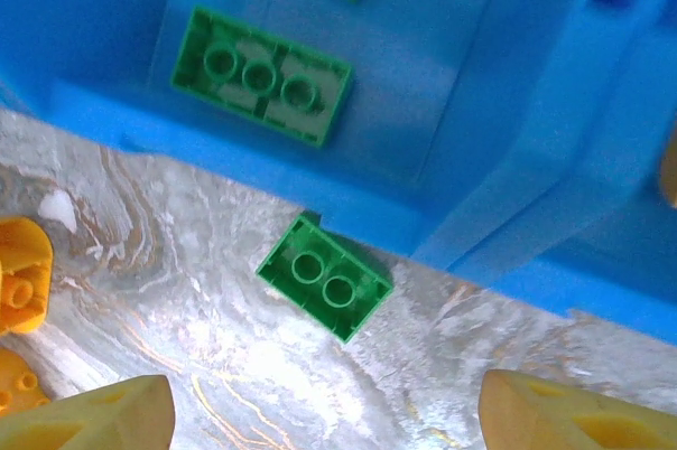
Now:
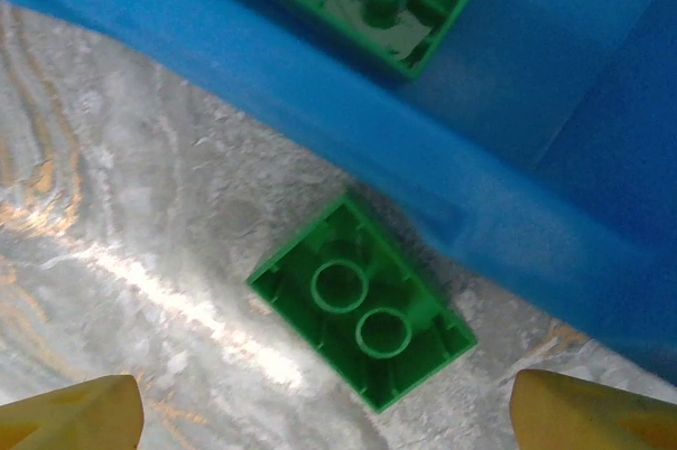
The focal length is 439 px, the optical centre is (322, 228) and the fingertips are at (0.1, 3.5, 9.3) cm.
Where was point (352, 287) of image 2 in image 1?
[316, 267]
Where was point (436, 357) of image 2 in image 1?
[374, 302]
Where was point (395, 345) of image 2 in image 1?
[347, 298]
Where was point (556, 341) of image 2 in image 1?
[465, 288]
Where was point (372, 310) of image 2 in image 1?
[329, 279]
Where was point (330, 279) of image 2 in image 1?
[304, 266]
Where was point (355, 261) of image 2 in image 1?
[314, 251]
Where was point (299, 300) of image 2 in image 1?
[289, 281]
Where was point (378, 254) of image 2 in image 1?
[326, 245]
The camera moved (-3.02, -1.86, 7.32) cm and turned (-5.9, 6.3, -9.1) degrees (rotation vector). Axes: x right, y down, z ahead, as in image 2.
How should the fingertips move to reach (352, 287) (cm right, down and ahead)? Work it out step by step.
In image 1: (316, 267)
Lens distortion: small
Without the rotation = (316, 267) rotated by (5.9, -6.3, 9.1) degrees = (265, 217)
Parallax in x = 265 - 352 = -87 px
Pixels from centre = 265 - 322 = -57 px
Depth = (focal length × move right - pixels from centre × move ahead) / parallax = (439 × (-3.02) - (-57) × 7.32) / (-87) = (-1325.78 - (-417.24)) / (-87) = -908.54 / (-87) = 10.4 cm
Right of the camera = (x - centre x) × depth / focal length = (352 - 322) × 10.4 / 439 = 0.7 cm
Down from the camera = (y - centre y) × depth / focal length = (287 - 228) × 10.4 / 439 = 1.4 cm
Offset = (right, down, depth) - fingertips = (0.7, 1.4, 10.4) - (0.1, 3.5, 9.3) = (0.6, -2.1, 1.1) cm
Is that point where the fingertips would close? no
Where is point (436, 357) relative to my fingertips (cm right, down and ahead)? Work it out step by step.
In image 1: (374, 302)
Lens distortion: small
Without the rotation = (374, 302) rotated by (5.9, -6.3, 9.1) degrees = (317, 259)
Parallax in x = 317 - 436 = -119 px
Pixels from centre = 317 - 322 = -5 px
Depth = (focal length × move right - pixels from centre × move ahead) / parallax = (439 × (-3.02) - (-5) × 7.32) / (-119) = (-1325.78 - (-36.6)) / (-119) = -1289.18 / (-119) = 10.8 cm
Right of the camera = (x - centre x) × depth / focal length = (436 - 322) × 10.8 / 439 = 2.8 cm
Down from the camera = (y - centre y) × depth / focal length = (357 - 228) × 10.8 / 439 = 3.2 cm
Offset = (right, down, depth) - fingertips = (2.8, 3.2, 10.8) - (0.1, 3.5, 9.3) = (2.7, -0.3, 1.5) cm
Is that point where the fingertips would close? maybe
